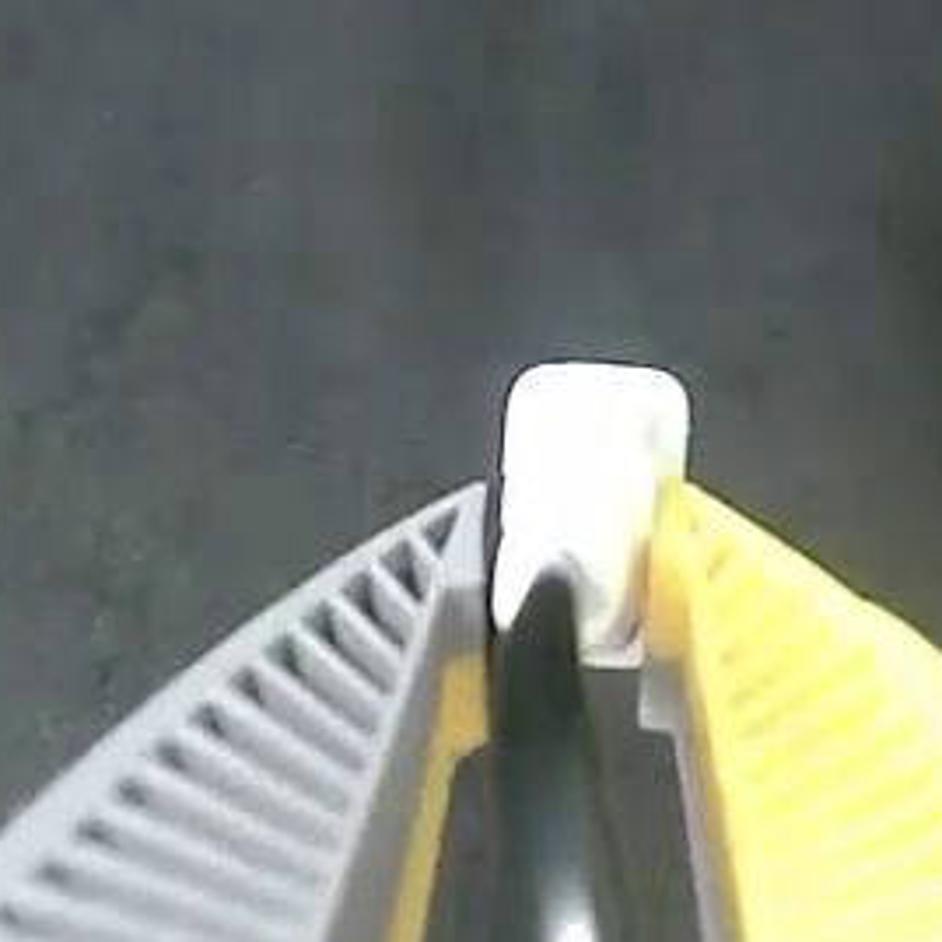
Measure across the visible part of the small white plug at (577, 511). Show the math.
Actual size ≈ 1.3 cm
Edge pixels: (499, 503), (652, 520)
Apparent size = √((652 - 499)² + (520 - 503)²) = 154 px
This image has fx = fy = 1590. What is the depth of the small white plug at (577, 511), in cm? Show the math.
Depth = focal length · actual size / apparent size = 1590 · 1.3 / 154 = 13.4 cm
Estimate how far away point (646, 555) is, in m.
0.130
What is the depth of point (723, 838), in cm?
9.4
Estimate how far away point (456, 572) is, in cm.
12.0
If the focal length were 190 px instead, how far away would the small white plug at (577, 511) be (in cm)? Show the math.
Depth = focal length · actual size / apparent size = 190 · 1.3 / 154 = 1.6 cm
